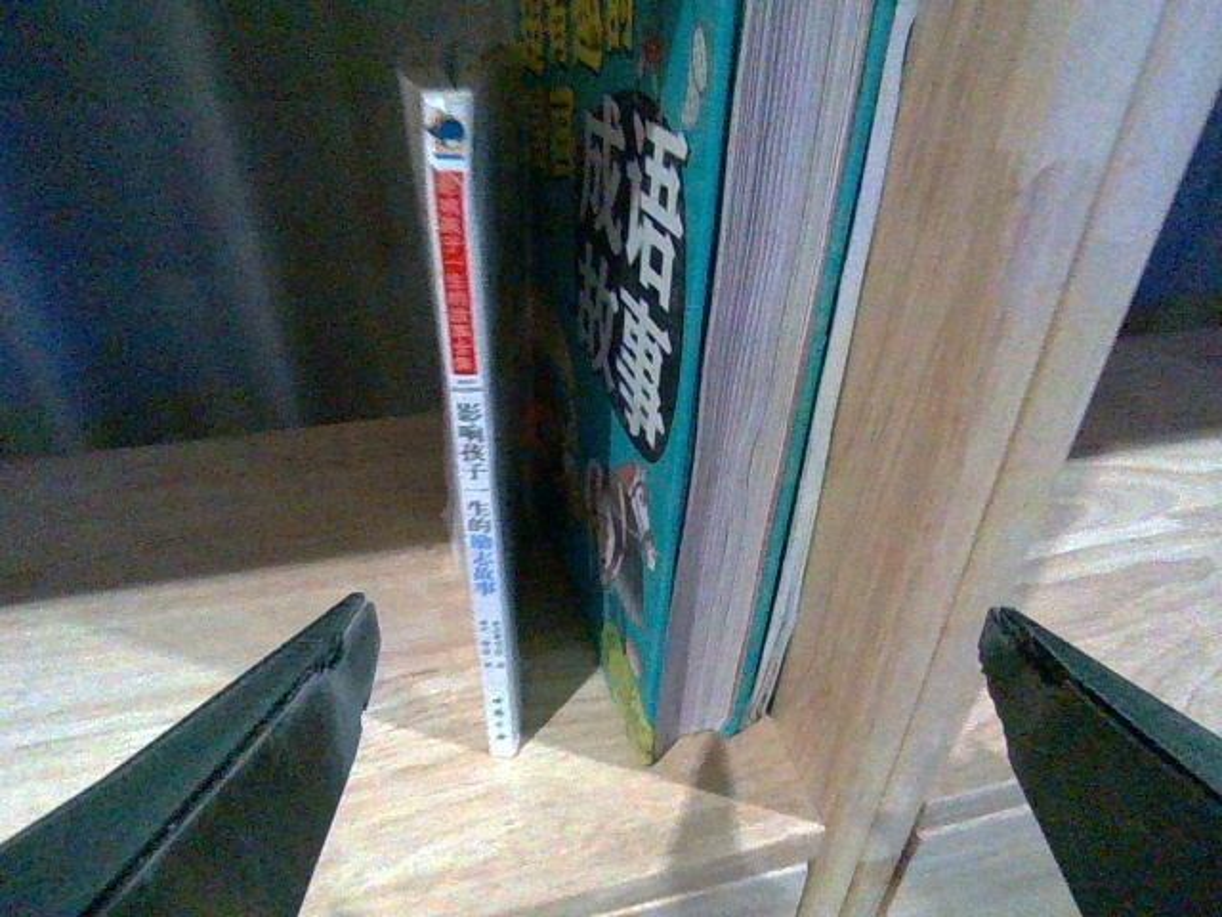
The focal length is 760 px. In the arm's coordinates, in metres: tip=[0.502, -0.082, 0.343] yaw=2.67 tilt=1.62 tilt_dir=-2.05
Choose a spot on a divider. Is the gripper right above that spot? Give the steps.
Divider: at (955, 480)
Going straight down, the gripper lands: below the image
Offset right in the image: about 0.068 m
Offset up in the image: about 0.067 m
Image right, in the arm's axes = (cos(yaw), sin(yaw)) = (cos(2.67), sin(2.67)) = (-0.891, 0.454)
Image up, in the arm's axes = (-sin(yaw), cos(yaw)) = (-0.454, -0.891)
Move = offset right * image right + offset up * image up = 0.068 * (-0.891, 0.454) + 0.067 * (-0.454, -0.891) = (-0.091, -0.029) m
Target = tip + move = (0.502, -0.082) + (-0.091, -0.029) = (0.411, -0.111) m
Length of the move = sqrt((-0.091)^2 + (-0.029)^2) = 0.096 m
Lined up (within 0.02 m)? 0.096 >= 0.02, so no
